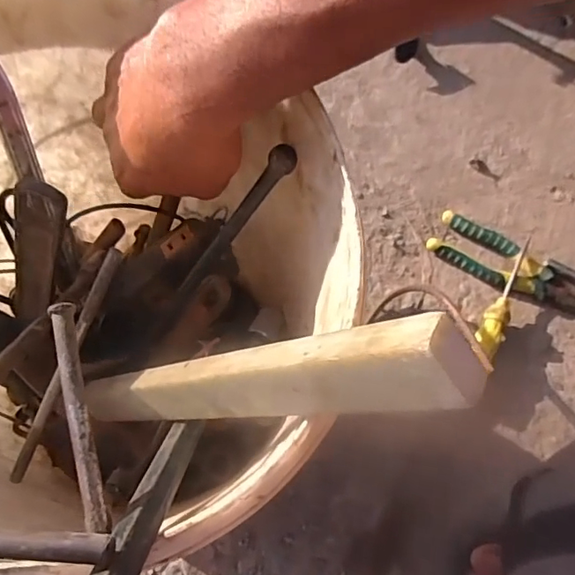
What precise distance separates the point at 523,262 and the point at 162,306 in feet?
1.415

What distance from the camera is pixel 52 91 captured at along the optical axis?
0.365m

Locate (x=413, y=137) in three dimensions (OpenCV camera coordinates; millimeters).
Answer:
(156, -186, 691)

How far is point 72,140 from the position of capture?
41.1 cm

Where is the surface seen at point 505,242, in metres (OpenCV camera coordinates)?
(0.251, -0.051, 0.635)

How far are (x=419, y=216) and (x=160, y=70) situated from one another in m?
0.460

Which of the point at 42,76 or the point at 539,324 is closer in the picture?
the point at 42,76

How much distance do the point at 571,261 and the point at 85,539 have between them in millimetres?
626

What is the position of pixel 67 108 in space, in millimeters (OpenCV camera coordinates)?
(-159, -128, 382)

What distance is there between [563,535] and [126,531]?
0.528ft

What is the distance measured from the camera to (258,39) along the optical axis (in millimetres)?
220

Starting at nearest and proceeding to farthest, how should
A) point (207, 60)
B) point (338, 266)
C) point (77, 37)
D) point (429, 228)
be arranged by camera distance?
point (207, 60), point (338, 266), point (77, 37), point (429, 228)

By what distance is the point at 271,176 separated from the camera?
0.297 meters

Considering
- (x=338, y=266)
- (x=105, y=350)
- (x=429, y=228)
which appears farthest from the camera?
(x=429, y=228)

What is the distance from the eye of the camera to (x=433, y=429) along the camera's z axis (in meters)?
0.573

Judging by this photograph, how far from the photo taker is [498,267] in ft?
2.068

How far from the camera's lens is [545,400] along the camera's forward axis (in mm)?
574

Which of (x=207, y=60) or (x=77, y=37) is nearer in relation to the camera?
(x=207, y=60)

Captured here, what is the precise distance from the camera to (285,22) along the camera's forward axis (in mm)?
215

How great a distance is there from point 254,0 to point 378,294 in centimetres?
42.9

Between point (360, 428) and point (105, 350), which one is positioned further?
point (360, 428)

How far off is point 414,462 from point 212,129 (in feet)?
1.427

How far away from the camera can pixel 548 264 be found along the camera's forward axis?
63.4 cm
